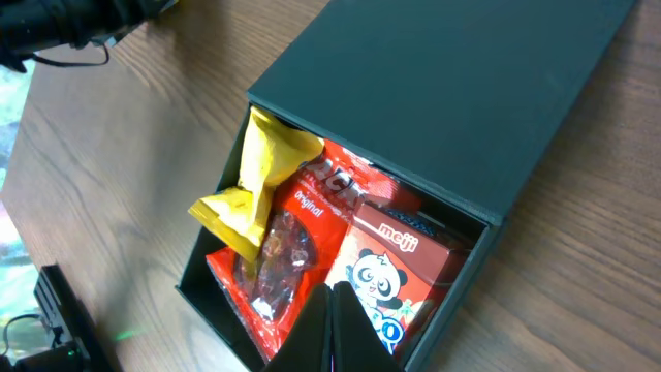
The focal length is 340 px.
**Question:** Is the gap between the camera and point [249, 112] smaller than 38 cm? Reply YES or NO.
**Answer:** YES

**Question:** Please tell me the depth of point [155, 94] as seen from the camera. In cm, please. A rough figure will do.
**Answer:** 47

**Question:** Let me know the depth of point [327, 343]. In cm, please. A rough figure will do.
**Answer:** 7

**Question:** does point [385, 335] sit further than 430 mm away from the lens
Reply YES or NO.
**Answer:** NO

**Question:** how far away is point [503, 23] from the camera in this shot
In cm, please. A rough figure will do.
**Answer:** 22

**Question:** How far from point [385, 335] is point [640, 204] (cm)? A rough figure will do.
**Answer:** 17

